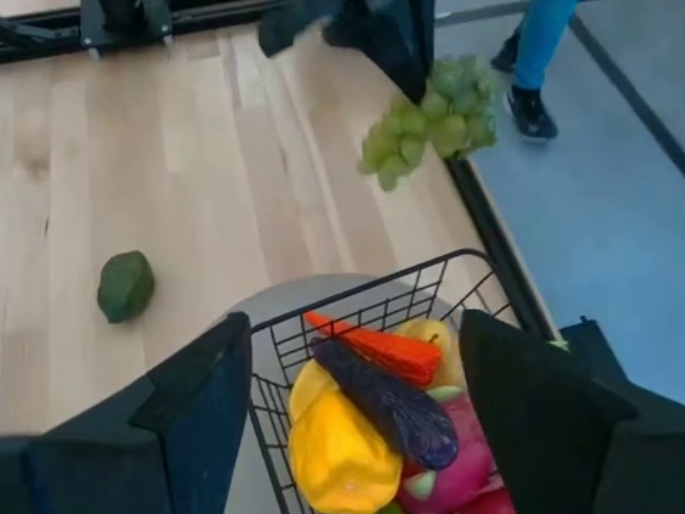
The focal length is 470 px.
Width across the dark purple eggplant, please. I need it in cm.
3.6 centimeters
